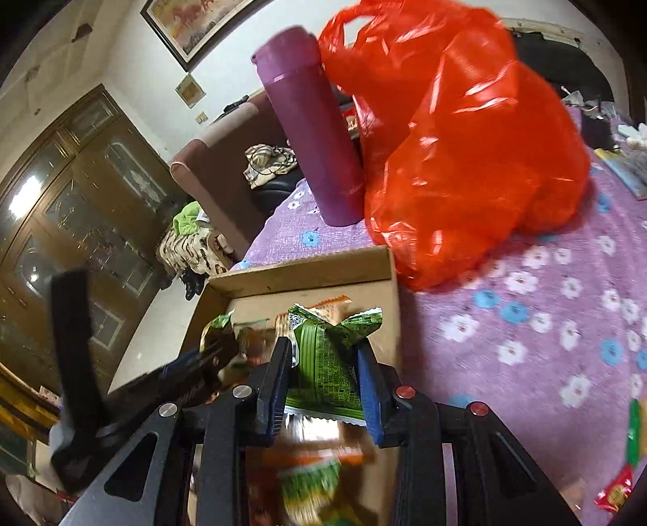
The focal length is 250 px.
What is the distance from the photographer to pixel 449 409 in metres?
0.067

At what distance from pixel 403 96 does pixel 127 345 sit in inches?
135.83

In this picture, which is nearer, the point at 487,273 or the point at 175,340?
the point at 487,273

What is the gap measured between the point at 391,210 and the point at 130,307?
331.0cm

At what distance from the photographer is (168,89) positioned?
174.6cm

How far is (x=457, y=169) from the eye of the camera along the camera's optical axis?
136mm

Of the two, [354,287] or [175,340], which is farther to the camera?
[175,340]

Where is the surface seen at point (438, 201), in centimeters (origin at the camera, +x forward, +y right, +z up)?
(15.1, 7.7, 4.2)

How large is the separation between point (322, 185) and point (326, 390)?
212mm

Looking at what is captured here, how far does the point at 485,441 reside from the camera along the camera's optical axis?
0.152 ft

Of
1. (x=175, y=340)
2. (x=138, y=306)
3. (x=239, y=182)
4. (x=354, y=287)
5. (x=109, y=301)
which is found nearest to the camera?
(x=354, y=287)

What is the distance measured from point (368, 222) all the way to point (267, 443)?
19.2 centimetres

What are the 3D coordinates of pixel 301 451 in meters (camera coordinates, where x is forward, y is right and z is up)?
(0.126, -0.014, -0.119)

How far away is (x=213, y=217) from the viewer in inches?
53.26

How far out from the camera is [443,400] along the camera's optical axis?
5.11 inches

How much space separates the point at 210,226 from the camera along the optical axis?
1.563 meters

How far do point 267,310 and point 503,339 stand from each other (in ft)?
0.704

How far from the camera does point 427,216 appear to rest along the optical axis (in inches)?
6.32

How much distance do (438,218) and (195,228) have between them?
2.039 m

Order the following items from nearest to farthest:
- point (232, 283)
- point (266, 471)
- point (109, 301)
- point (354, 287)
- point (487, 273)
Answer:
point (266, 471), point (487, 273), point (354, 287), point (232, 283), point (109, 301)

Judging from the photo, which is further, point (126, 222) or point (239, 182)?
point (126, 222)

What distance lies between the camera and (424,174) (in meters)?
0.145

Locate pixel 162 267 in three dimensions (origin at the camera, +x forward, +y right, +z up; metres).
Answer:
(2.803, -2.115, -0.032)
